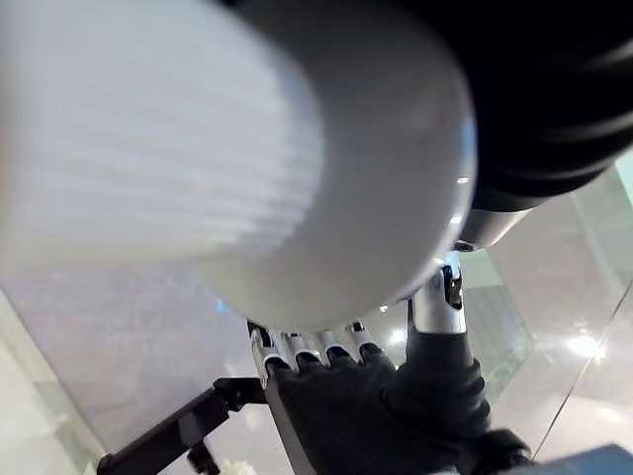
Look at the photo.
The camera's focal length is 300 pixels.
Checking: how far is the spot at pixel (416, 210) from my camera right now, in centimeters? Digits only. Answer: 7.5
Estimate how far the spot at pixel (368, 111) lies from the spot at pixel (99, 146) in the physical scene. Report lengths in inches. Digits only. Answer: 2.4
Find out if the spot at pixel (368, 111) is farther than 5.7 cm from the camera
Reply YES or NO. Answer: YES
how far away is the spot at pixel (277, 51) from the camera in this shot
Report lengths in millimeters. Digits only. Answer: 64
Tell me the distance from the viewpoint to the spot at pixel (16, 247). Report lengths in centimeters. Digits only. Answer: 6.6
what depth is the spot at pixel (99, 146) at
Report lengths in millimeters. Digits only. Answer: 62
